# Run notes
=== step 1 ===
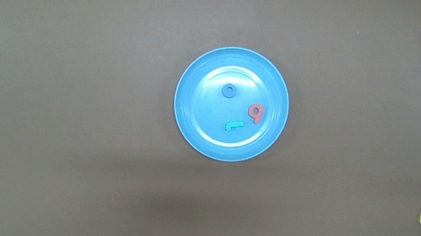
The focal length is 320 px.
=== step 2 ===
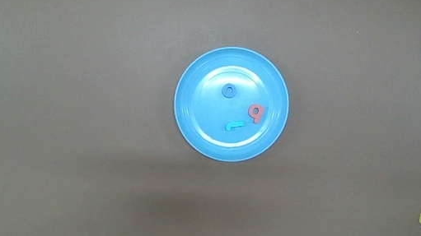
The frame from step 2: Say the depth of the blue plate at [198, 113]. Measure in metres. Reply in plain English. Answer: Roughly 0.570 m from the viewpoint.
